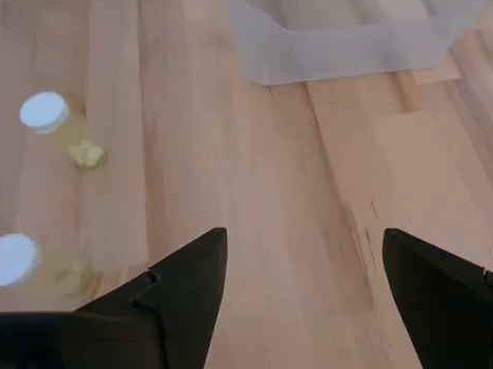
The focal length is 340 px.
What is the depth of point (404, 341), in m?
0.207
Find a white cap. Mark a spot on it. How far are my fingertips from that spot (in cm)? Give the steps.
Where the fingertips would meet: at (310, 241), depth ≈ 10.9 cm
White cap: at (45, 109), depth ≈ 20.8 cm
Forward = object depth − fingertip depth = 20.8 − 10.9 = 9.9 cm
Right of the fingertips ≈ -15.3 cm
Down from the fingertips ≈ -6.4 cm
Straight-line distance = √(forward² + right² + down²) = √(9.9² + (-15.3)² + (-6.4)²) = 19.3 cm
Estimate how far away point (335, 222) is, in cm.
23.9
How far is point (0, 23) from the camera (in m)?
0.322
